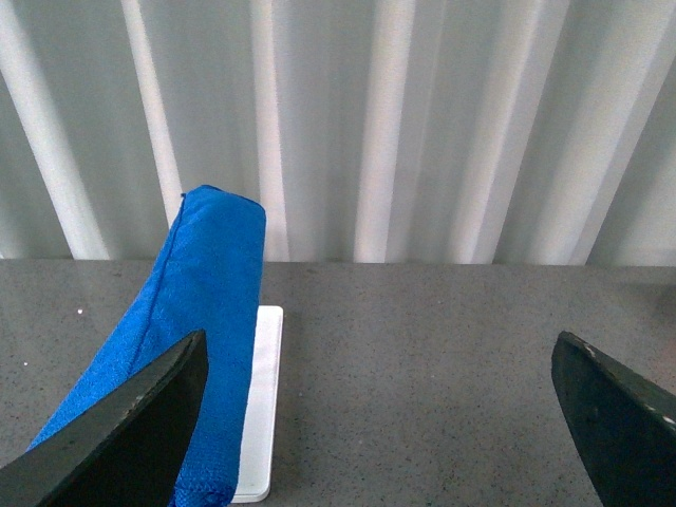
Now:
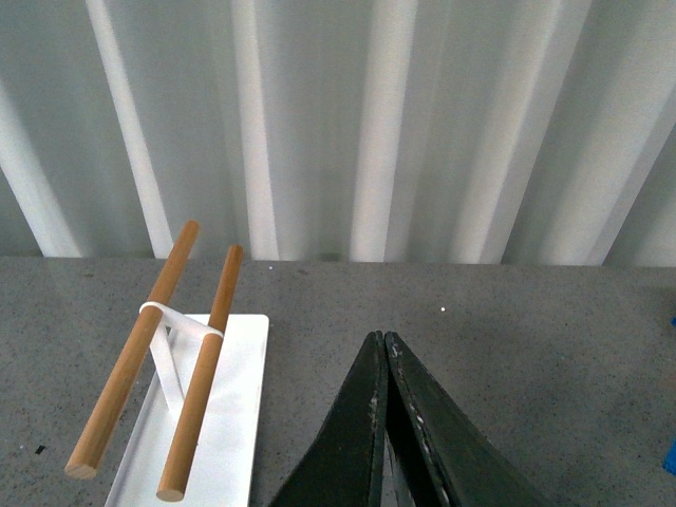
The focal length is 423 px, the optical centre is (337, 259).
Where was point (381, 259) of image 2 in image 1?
[383, 259]
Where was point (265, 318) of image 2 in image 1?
[280, 309]
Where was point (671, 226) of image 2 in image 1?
[645, 228]
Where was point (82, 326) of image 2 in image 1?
[116, 317]
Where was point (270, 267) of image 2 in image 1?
[282, 267]
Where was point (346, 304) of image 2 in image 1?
[352, 298]
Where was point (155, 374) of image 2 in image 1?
hidden
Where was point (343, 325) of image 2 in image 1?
[350, 315]
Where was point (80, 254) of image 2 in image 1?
[109, 256]
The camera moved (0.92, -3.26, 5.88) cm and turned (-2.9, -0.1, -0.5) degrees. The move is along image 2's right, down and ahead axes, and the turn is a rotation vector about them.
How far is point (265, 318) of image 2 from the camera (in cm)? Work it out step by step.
In image 1: (280, 309)
Lens distortion: small
Corrected for the turn = (280, 309) rotated by (2.9, 0.1, 0.5) degrees = (281, 287)
Parallax in y = 287 - 318 = -31 px
Pixels from centre = 287 - 259 = 28 px
Depth = (focal length * move down - pixels from centre * move ahead) / parallax = (423 * (-3.26) - 28 * 5.88) / (-31) = (-1378.98 - 164.64) / (-31) = -1543.62 / (-31) = 49.8 cm
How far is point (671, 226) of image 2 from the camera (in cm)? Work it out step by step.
In image 1: (645, 228)
Lens distortion: small
Corrected for the turn = (645, 228) rotated by (2.9, 0.1, 0.5) degrees = (648, 209)
Parallax in x = 648 - 671 = -23 px
Pixels from centre = 648 - 337 = 311 px
Depth = (focal length * move right - pixels from centre * move ahead) / parallax = (423 * 0.92 - 311 * 5.88) / (-23) = (389.16 - 1828.68) / (-23) = -1439.52 / (-23) = 62.6 cm
